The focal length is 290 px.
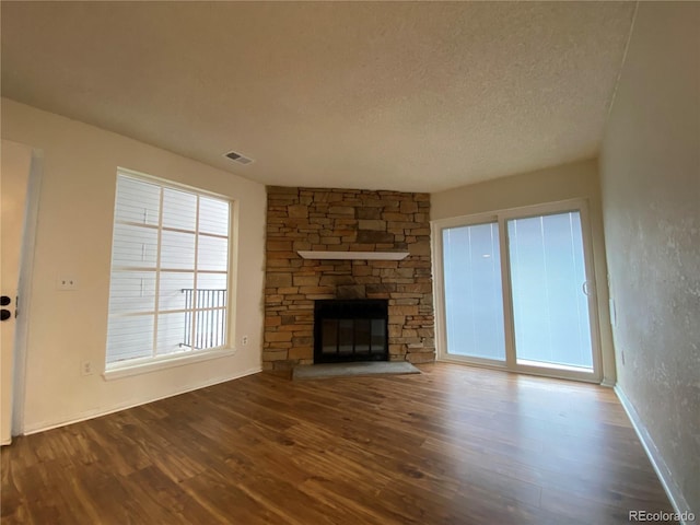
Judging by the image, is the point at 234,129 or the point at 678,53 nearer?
the point at 678,53

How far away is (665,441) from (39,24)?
3956 mm

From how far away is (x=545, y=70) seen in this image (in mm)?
1837

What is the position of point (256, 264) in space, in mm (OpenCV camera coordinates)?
(-1223, 21, 3734)

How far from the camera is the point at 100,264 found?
2.45m

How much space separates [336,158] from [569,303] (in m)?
3.12

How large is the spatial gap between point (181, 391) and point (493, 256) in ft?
13.1

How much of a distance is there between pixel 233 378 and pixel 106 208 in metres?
2.15

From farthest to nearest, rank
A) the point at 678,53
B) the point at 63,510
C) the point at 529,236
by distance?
the point at 529,236 > the point at 63,510 > the point at 678,53

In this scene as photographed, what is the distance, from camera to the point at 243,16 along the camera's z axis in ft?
4.83

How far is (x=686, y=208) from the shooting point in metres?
1.11

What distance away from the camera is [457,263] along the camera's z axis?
411 cm

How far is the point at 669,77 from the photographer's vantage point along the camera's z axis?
1.19 m

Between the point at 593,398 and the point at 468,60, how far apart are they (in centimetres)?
307

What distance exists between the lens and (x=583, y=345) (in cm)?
318

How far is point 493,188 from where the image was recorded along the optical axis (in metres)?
3.76

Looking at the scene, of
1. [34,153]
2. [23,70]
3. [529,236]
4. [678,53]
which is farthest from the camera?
[529,236]

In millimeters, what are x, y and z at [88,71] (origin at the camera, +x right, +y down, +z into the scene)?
(-1689, -1231, 1841)

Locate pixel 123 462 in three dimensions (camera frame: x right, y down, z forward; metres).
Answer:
(-1.36, 1.20, 1.71)

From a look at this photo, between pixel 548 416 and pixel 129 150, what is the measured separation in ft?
14.2

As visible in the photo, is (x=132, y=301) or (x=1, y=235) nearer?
(x=1, y=235)

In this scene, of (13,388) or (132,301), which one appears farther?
(132,301)

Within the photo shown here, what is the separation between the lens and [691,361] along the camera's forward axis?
1.16 m
